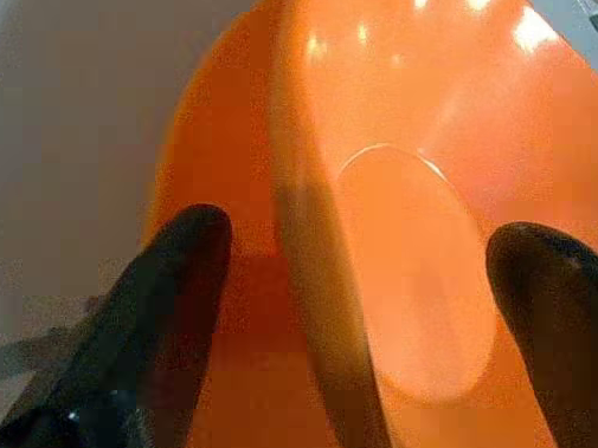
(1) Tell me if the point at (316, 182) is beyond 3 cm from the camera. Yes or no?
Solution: Yes
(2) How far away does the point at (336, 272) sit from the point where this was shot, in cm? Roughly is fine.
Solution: 8 cm
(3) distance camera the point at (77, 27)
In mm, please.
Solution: 120 mm
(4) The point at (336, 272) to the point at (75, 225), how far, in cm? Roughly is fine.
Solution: 6 cm
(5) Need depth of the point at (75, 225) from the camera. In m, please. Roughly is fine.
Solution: 0.11 m
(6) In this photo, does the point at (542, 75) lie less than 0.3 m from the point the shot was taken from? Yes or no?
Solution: Yes
